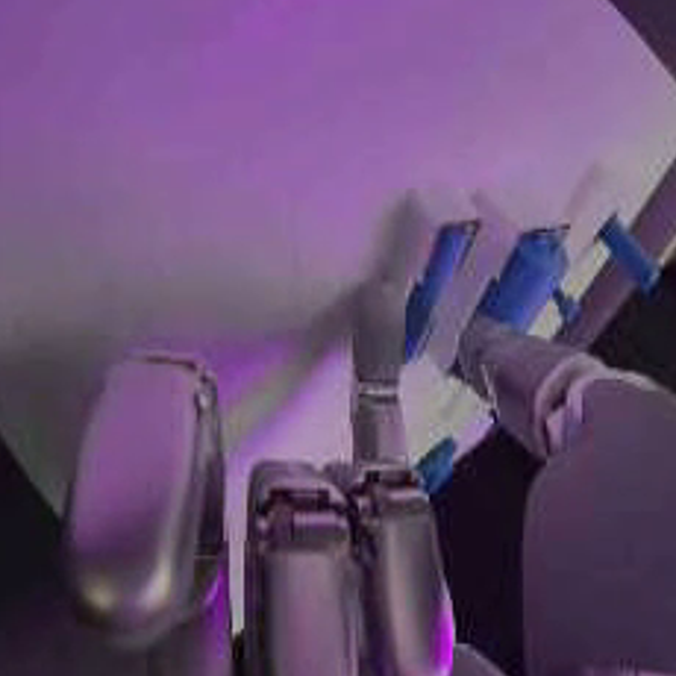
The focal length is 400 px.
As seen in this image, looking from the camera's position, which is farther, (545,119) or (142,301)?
(545,119)

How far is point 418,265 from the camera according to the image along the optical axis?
11.7 cm

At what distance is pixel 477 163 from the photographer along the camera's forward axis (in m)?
0.115

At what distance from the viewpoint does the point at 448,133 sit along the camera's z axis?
101mm

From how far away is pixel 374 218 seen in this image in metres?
0.109

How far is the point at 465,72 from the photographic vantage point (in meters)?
0.090

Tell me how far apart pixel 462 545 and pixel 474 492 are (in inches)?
2.88

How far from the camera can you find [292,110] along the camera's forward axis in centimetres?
7.6

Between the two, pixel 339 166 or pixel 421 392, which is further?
pixel 421 392

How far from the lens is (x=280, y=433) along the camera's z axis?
149 mm

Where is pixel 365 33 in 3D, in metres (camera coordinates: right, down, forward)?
(0.003, -0.049, 0.072)

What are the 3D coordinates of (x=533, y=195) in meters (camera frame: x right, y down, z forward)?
(0.076, -0.049, 0.144)

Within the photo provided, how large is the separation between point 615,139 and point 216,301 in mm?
180

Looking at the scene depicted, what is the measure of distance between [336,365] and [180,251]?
0.246 feet

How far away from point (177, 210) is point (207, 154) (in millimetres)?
10

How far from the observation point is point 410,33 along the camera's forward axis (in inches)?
3.02

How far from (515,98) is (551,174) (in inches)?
1.97

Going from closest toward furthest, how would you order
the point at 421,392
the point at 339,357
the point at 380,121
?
the point at 380,121, the point at 339,357, the point at 421,392

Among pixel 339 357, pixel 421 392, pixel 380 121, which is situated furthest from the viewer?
pixel 421 392

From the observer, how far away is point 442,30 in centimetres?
8.0

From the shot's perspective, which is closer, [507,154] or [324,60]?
[324,60]

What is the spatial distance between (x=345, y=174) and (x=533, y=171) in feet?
0.274

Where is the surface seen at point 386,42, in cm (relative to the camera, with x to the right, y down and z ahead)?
(0.7, -5.0, 7.6)
